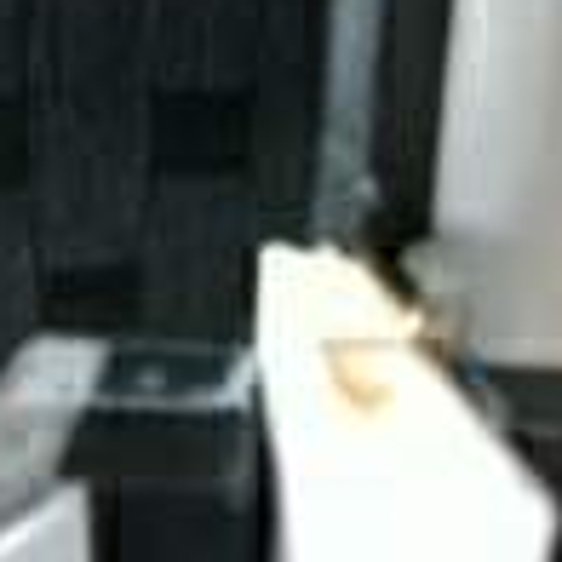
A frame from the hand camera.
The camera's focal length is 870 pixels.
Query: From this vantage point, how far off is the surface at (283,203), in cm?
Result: Approx. 31 centimeters
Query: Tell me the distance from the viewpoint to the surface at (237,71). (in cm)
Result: Approx. 28 centimeters
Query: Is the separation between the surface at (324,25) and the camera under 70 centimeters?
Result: Yes
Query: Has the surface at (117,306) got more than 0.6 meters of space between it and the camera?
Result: No
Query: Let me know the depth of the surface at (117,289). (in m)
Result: Approx. 0.31 meters
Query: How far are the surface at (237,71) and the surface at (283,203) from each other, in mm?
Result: Approx. 52 millimeters
